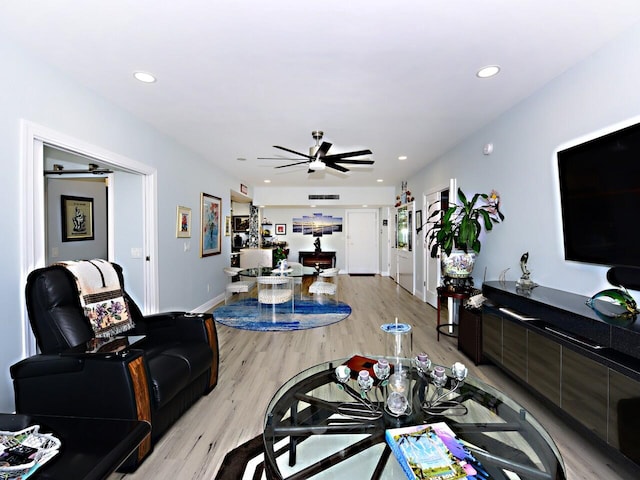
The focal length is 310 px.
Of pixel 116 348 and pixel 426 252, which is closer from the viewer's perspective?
pixel 116 348

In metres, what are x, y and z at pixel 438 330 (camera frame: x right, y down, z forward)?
(1.43, 1.09, 3.72)

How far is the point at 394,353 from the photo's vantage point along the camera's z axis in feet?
9.92

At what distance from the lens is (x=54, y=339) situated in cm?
187

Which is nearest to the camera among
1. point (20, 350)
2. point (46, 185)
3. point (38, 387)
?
point (38, 387)

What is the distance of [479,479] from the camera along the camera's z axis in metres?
1.09

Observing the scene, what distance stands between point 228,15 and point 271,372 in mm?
2773

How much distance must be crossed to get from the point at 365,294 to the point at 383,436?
5.32m

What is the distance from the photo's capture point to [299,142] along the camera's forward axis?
4219mm

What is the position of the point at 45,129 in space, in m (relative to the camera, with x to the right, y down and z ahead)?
(-1.99, -0.80, 2.24)

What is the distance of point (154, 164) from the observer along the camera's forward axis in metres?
3.68

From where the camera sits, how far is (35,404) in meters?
1.76

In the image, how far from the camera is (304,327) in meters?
4.30

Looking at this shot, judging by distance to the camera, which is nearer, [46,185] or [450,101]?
[450,101]

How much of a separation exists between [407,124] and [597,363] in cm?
279

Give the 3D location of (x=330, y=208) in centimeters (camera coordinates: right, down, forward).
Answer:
(33, -99, 966)

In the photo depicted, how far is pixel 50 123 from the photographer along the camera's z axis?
2301 mm

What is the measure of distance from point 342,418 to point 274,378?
1.41m

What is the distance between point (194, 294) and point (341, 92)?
3610 mm

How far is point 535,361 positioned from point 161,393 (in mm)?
2479

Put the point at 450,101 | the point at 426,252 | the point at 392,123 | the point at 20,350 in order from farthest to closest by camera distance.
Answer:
1. the point at 426,252
2. the point at 392,123
3. the point at 450,101
4. the point at 20,350

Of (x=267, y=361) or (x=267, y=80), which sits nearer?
(x=267, y=80)

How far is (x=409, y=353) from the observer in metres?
3.16
